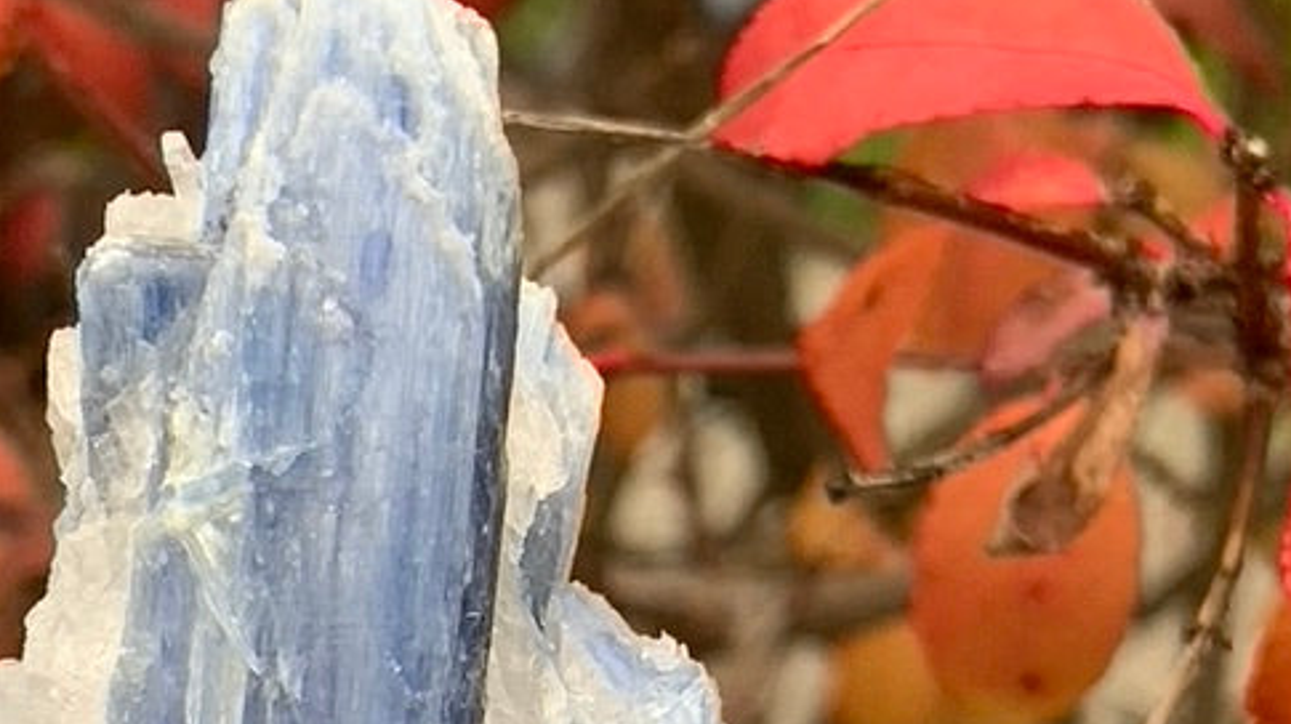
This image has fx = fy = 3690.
<question>What distance separates the red leaf at pixel (946, 41) from the camera? (in cm)</question>
<answer>It's 24.1 centimeters away.</answer>
